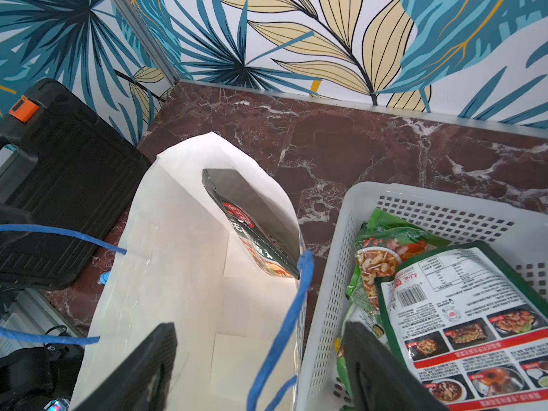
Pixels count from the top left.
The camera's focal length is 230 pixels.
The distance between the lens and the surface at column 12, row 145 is 38.0 centimeters.
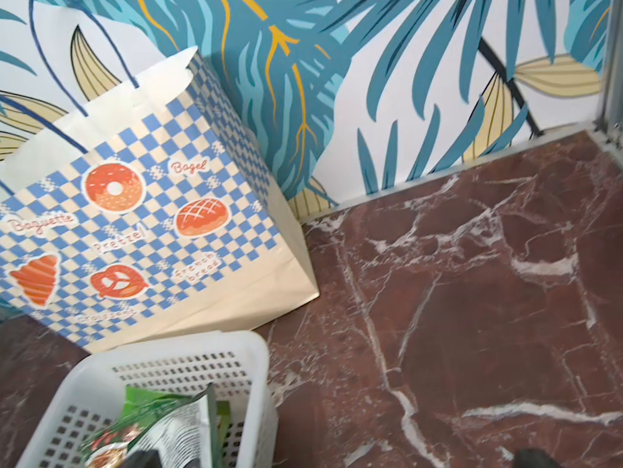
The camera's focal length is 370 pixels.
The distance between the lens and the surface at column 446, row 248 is 46.3 centimeters.
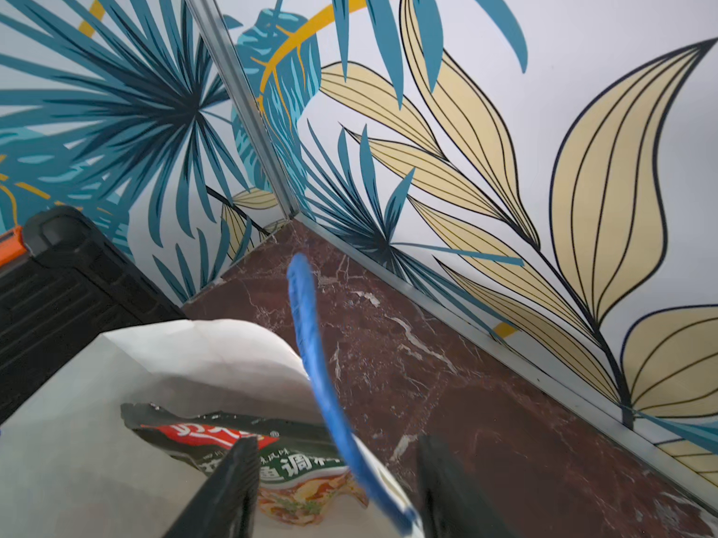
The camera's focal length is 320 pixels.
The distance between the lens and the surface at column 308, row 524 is 34.7 centimeters.
